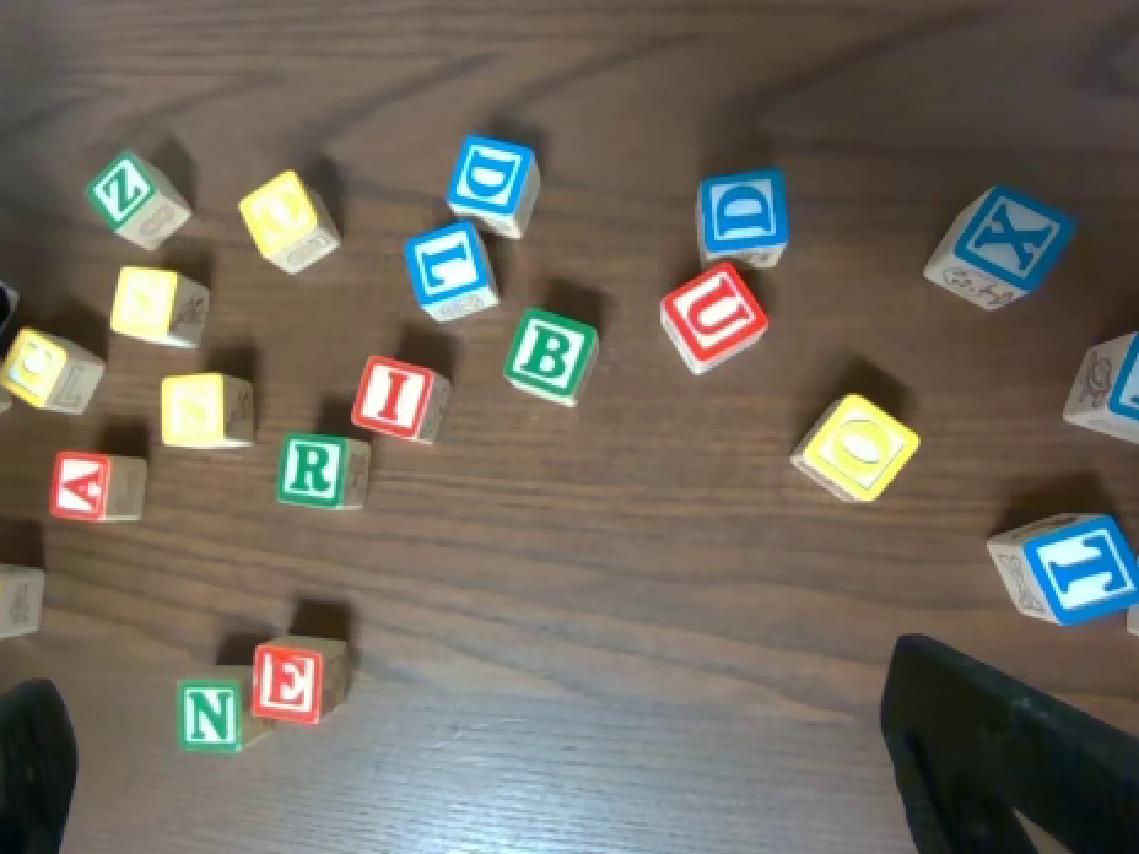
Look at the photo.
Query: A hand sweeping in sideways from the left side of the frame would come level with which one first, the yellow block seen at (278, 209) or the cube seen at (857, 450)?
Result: The yellow block.
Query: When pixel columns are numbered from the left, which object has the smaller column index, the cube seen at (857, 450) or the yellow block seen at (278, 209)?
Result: The yellow block.
